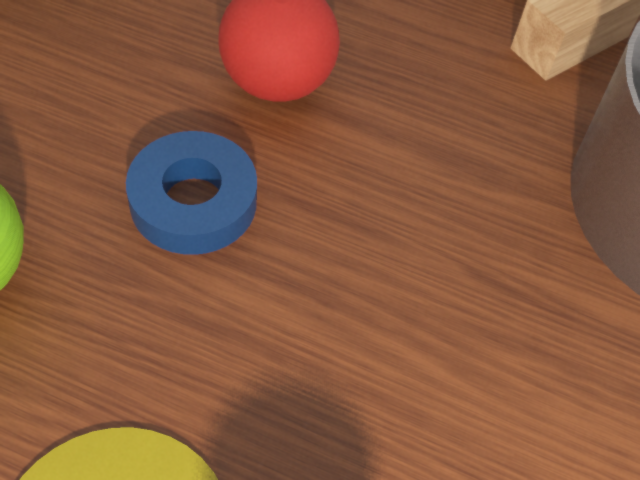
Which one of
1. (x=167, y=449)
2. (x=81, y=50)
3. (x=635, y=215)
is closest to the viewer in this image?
(x=167, y=449)

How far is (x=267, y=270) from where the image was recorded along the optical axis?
0.459 metres

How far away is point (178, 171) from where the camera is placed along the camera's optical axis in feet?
1.571

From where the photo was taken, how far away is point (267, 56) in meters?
0.477

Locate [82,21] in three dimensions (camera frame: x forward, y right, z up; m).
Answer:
(0.551, -0.152, 0.140)

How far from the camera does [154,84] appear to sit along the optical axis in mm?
526

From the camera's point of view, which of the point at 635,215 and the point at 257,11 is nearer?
the point at 635,215

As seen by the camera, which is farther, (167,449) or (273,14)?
(273,14)

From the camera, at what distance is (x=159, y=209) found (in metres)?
0.452

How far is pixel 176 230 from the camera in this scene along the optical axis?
0.446m

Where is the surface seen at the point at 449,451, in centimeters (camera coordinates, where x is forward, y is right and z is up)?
(41.1, 6.2, -10.1)

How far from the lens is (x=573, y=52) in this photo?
546mm

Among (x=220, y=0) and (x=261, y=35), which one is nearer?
(x=261, y=35)

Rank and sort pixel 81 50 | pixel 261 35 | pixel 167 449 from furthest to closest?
pixel 81 50 → pixel 261 35 → pixel 167 449

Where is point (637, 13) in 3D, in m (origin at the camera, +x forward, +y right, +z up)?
(0.562, 0.208, 0.148)

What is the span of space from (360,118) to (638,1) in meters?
0.197

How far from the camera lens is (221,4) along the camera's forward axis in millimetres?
569

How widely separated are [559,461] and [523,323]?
7.5cm

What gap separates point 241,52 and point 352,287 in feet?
0.479

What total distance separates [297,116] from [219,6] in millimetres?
107

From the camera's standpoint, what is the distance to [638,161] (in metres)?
0.421

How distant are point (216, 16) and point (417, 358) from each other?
269 mm

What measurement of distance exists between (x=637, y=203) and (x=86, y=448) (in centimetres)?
29.3
